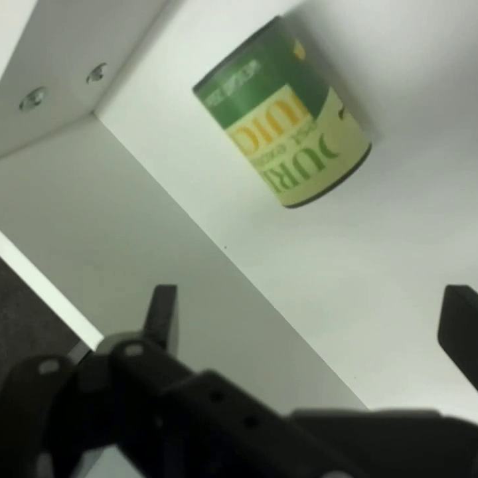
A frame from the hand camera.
the small yellow-green can real width: 4.0 centimetres
the small yellow-green can long side: 6.1 centimetres
